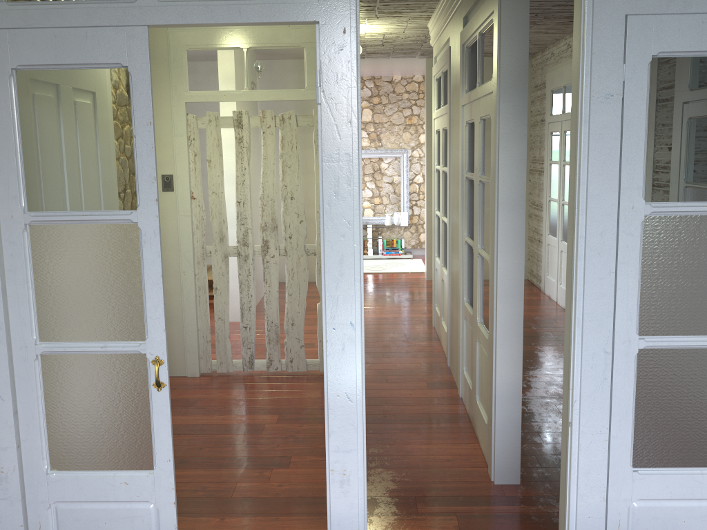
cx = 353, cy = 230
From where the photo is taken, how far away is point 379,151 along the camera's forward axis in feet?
33.4

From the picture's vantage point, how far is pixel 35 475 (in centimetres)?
206

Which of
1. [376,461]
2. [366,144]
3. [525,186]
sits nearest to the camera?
[525,186]

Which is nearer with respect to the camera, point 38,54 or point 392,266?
point 38,54

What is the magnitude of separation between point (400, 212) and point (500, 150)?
7.30 meters

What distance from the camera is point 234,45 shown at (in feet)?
15.1

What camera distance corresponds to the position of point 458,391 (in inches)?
177

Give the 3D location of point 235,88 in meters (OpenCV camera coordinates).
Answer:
(-1.20, -1.45, 6.22)

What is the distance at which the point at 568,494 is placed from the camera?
2.04 metres

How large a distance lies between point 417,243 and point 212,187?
19.9 ft

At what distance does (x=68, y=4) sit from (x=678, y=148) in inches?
75.4

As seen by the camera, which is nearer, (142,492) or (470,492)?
(142,492)

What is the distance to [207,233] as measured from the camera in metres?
8.42

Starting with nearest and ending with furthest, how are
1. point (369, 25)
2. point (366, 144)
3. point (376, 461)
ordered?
point (376, 461)
point (369, 25)
point (366, 144)

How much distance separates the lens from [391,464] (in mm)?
3519

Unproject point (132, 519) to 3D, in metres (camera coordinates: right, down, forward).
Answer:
(-0.75, 0.99, 2.08)

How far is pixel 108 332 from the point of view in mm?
2001

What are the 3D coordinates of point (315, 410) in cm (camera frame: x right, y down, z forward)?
(-26, 125, 426)

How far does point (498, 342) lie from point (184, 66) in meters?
3.09

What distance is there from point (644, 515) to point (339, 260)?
134 cm

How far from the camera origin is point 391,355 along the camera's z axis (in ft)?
17.6

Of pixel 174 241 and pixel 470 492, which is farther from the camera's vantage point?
pixel 174 241

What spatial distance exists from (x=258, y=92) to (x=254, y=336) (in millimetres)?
1932
